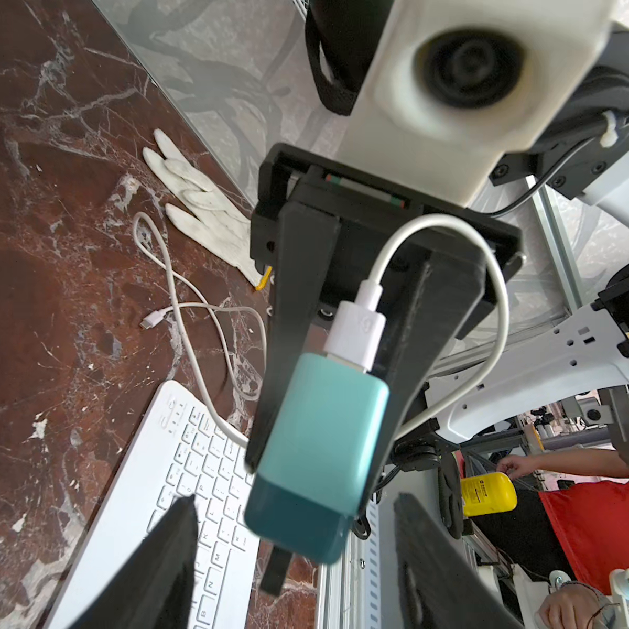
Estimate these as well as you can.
Query: From the end effector's own viewpoint, up or down to point at the teal charger block?
Result: up
Query: Please report the left/right offset of the teal charger block from the gripper. Use centimeters. Count left as positive.
Result: -0.4
Query: Let me know the depth of the teal charger block. Use centimeters.
Result: 8.6
